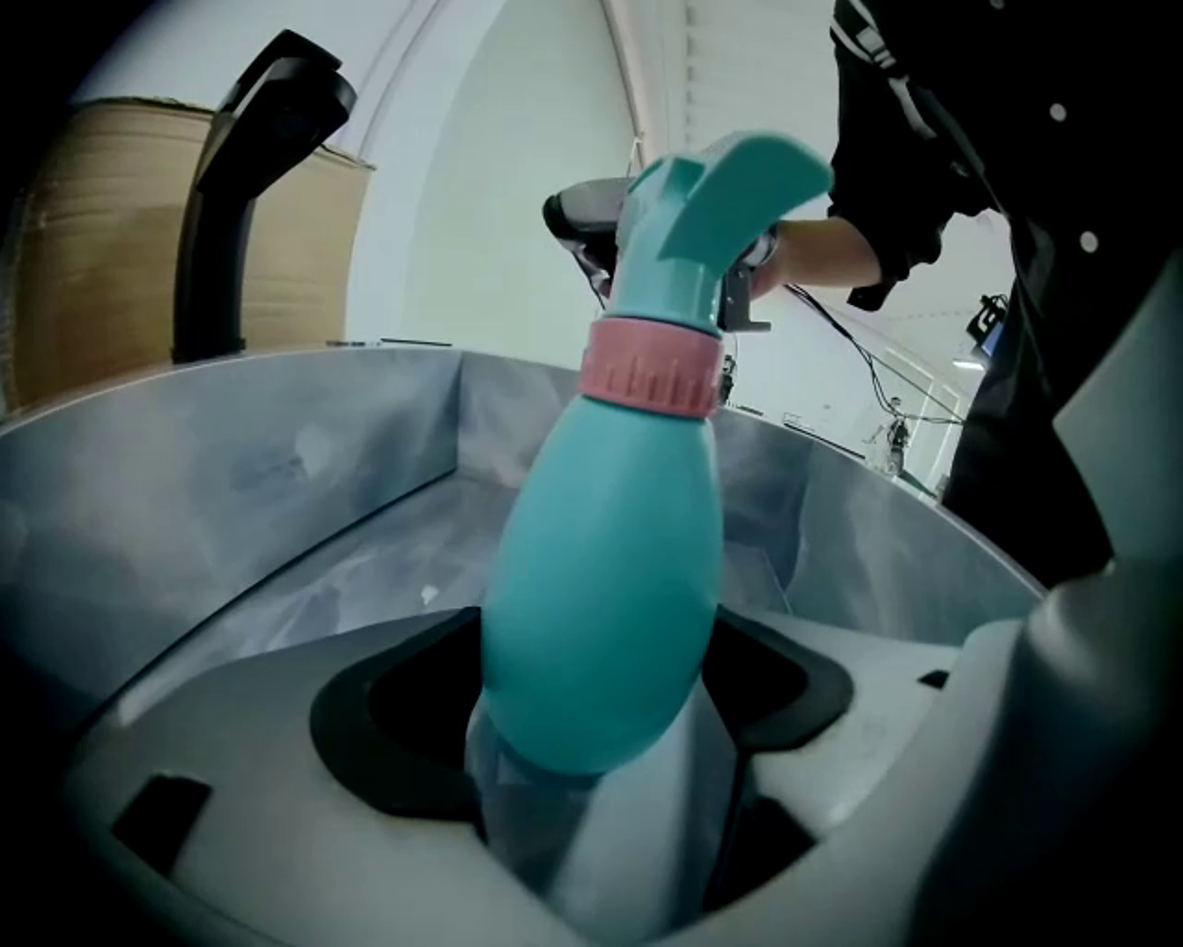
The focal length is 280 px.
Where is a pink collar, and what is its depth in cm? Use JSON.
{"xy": [651, 367], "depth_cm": 5.2}
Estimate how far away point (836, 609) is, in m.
0.14
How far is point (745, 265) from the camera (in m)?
0.15
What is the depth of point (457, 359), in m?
0.25
